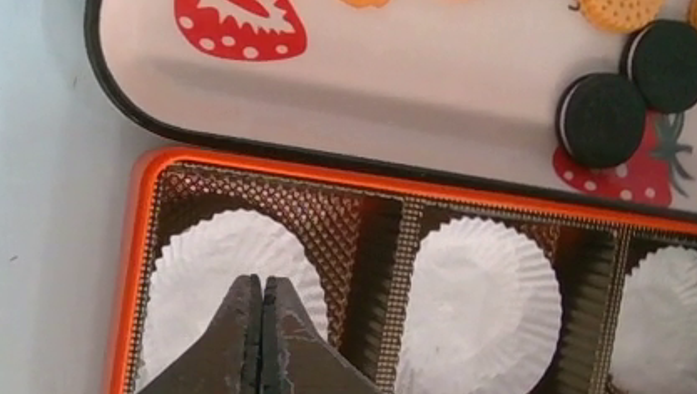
In this image, the depth of point x=540, y=147 is roughly 359 millimeters.
Taking depth into account, point x=106, y=102 and point x=144, y=124 are 25 millimeters apart.
Point x=385, y=196 sits 299 millimeters from the camera.
Measured from the camera, point x=378, y=172 is 327 millimeters away.
The range from the camera to point x=549, y=171 is 361 millimeters.
